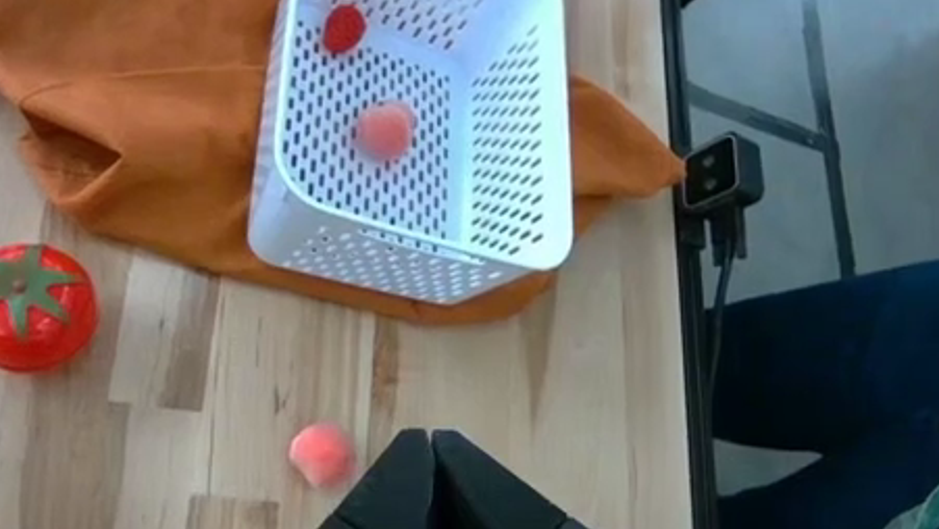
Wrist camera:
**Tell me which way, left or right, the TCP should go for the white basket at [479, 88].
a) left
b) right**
b) right

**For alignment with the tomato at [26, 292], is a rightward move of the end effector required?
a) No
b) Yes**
a) No

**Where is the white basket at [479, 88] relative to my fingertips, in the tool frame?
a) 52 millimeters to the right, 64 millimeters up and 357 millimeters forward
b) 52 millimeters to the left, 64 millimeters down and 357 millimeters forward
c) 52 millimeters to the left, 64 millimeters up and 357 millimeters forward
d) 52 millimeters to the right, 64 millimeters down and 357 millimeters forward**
a) 52 millimeters to the right, 64 millimeters up and 357 millimeters forward

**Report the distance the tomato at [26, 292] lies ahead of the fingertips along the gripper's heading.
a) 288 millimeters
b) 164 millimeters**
b) 164 millimeters

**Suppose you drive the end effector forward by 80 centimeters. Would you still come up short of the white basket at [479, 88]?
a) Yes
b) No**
b) No

